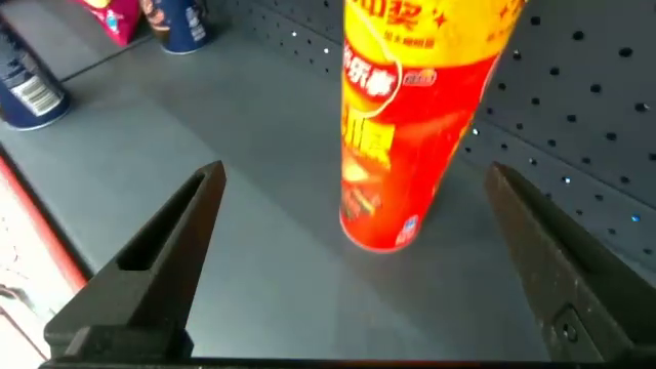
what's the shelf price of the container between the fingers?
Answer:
Can't tell, no price is visible.
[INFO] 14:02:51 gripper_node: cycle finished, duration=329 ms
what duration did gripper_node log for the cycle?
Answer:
329 ms
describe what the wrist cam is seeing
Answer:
A red and yellow canister stands on a grey shelf between two dark gripper fingers, with a perforated panel behind it and a couple of dark blue containers and a pink package at the upper left.
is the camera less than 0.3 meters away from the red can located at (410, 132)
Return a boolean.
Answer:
True
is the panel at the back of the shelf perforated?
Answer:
Yes, it has rows of small holes in it.
